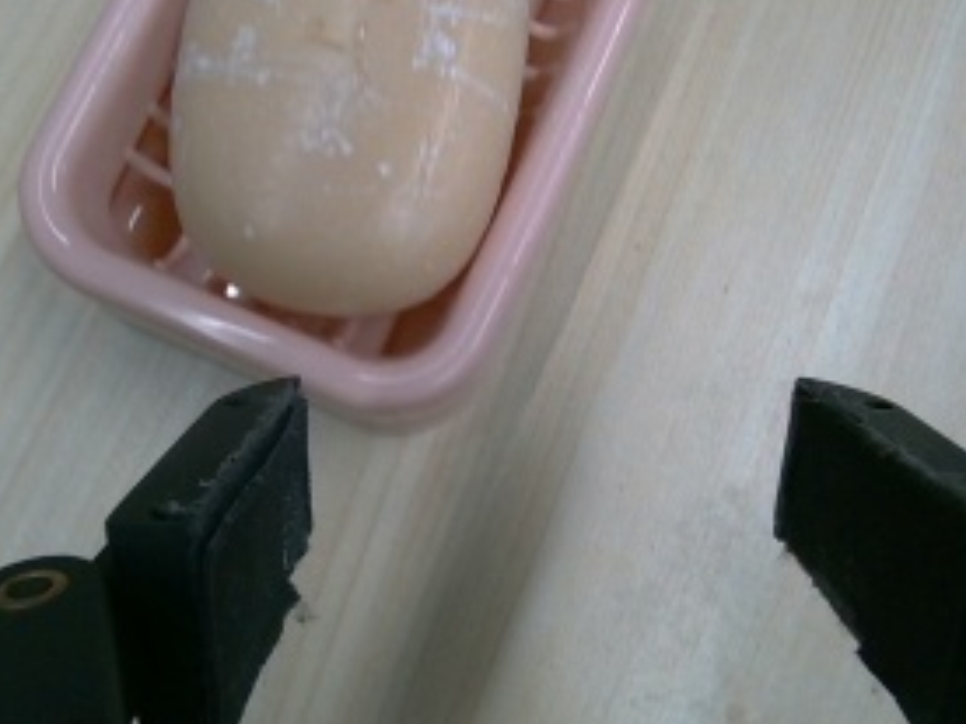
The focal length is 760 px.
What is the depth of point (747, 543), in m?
0.157
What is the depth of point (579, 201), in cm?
16.5
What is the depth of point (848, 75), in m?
0.174
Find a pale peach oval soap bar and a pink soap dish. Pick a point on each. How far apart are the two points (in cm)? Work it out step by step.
Pale peach oval soap bar: at (351, 61), depth: about 12.0 cm
Pink soap dish: at (383, 368), depth: about 12.5 cm
Offset across the image: about 4.9 cm
Depth offset = 12.5 - 12.0 = 0.5 cm
Straight-line distance = sqrt(offset across the image^2 + depth offset^2) = sqrt(4.9^2 + 0.5^2) = 4.9 cm
